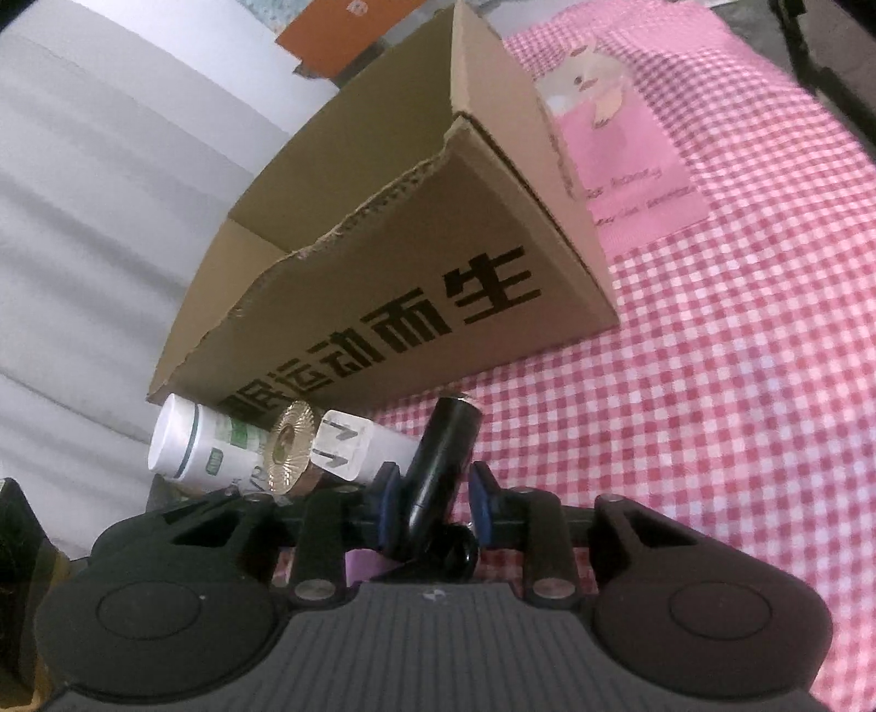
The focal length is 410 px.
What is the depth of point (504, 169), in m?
0.099
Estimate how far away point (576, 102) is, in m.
0.231
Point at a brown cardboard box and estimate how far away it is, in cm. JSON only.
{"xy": [415, 243], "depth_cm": 12.0}
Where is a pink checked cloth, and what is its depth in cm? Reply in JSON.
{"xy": [725, 409], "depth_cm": 11.7}
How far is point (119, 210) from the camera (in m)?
0.902
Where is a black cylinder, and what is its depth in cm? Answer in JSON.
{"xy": [442, 458], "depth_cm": 14.8}
